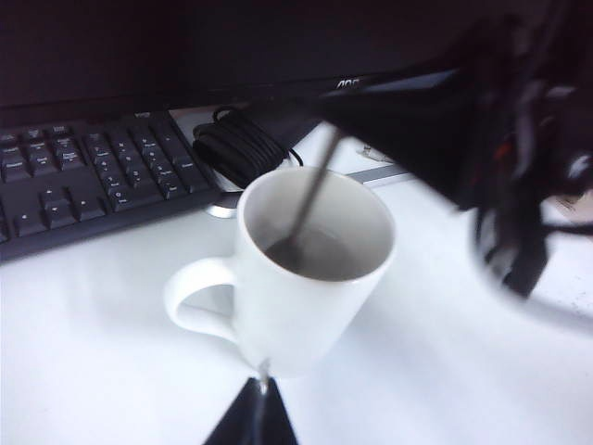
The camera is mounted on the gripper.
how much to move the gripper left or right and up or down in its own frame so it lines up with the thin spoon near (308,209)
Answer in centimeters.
1.0 cm right, 3.6 cm down.
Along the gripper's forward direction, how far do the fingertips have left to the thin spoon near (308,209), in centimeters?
Approx. 16.1 cm.
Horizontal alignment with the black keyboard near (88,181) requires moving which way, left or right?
Left.
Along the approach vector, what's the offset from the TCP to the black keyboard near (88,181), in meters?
Approx. 0.237 m.
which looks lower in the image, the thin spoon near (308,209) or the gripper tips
The gripper tips.
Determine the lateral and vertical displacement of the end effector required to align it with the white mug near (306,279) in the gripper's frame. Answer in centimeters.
0.9 cm right, 3.2 cm down.
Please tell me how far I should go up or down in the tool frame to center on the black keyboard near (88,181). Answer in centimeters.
5.1 cm down.
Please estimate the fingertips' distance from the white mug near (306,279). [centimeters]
Approx. 9.1 cm.
